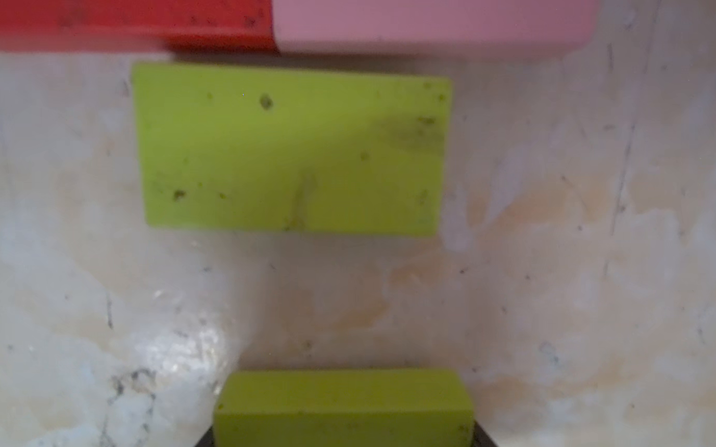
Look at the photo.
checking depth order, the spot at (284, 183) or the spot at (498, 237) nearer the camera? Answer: spot at (284, 183)
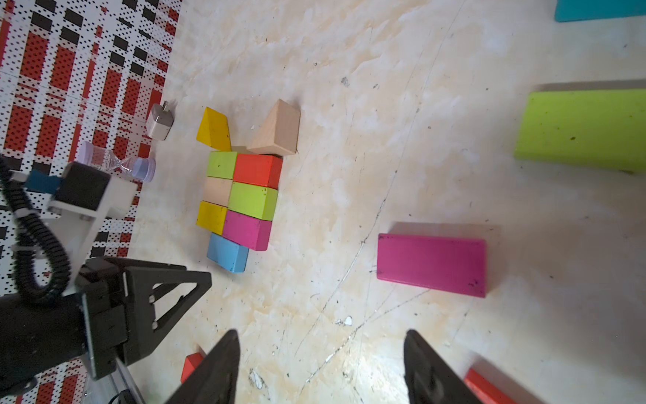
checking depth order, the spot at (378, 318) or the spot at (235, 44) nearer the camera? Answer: spot at (378, 318)
